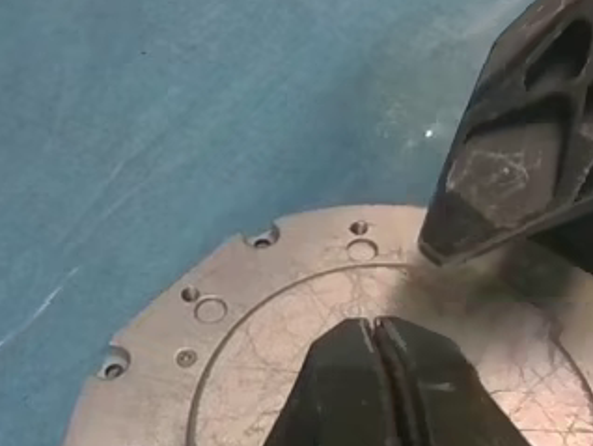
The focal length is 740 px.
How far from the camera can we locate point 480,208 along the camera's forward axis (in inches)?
4.67

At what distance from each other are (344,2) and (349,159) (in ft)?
0.233

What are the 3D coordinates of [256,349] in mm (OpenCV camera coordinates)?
(-6, 20, 112)

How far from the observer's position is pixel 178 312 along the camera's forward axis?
4.63 inches

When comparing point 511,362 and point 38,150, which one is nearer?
point 511,362

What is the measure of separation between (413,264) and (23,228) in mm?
106

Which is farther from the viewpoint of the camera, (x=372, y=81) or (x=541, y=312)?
(x=372, y=81)

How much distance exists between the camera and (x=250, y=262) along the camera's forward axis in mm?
124

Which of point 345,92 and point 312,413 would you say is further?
point 345,92

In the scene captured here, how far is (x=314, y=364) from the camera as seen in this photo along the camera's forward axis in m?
0.080

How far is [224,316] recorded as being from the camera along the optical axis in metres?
0.117

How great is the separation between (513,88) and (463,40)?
0.381ft

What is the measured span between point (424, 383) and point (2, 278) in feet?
0.422

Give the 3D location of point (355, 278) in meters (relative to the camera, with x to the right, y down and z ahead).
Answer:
(0.010, 0.009, 0.121)

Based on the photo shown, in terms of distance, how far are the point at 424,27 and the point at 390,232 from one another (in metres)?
0.124

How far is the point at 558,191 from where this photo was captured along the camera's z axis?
10.6 centimetres

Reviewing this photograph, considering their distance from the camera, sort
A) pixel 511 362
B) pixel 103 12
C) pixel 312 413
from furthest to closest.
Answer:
pixel 103 12
pixel 511 362
pixel 312 413

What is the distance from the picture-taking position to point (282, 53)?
0.739 feet

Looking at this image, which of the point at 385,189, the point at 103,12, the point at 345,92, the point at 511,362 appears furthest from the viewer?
the point at 103,12

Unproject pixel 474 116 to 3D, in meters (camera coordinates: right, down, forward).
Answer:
(0.030, -0.017, 0.124)

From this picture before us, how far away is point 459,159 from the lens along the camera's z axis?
0.407 feet

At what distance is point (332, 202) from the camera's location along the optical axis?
0.185 meters

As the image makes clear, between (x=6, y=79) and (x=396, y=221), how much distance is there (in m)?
0.146
